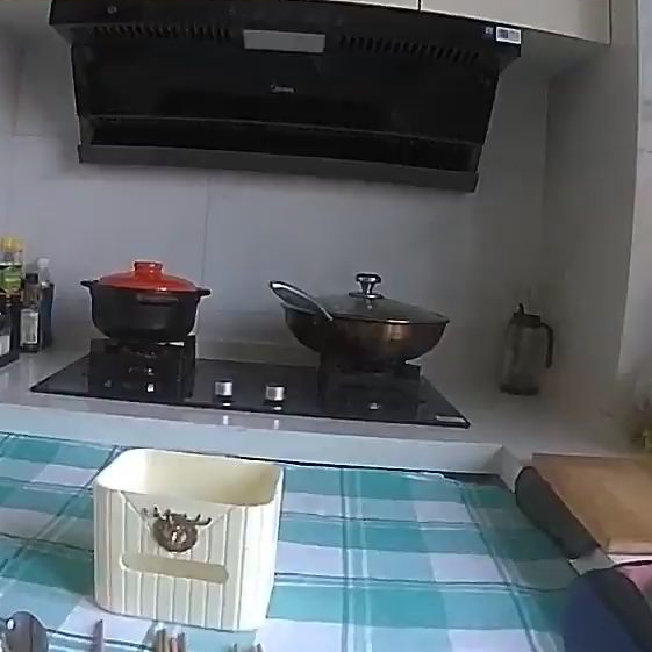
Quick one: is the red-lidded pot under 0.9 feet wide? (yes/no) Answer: Yes
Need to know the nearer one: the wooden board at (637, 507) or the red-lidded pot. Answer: The wooden board
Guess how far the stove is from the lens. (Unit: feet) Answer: Approx. 4.4 feet
